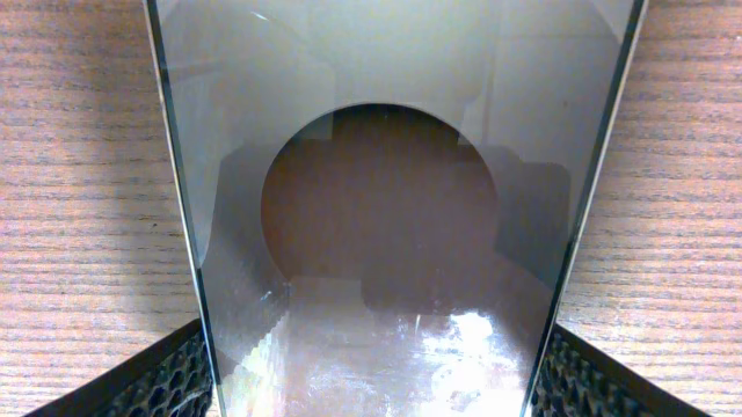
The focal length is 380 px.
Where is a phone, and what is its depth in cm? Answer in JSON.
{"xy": [390, 125], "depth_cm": 6.6}
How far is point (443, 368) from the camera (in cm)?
8.8
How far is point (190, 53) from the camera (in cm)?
6.2
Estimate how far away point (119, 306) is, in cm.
9.2
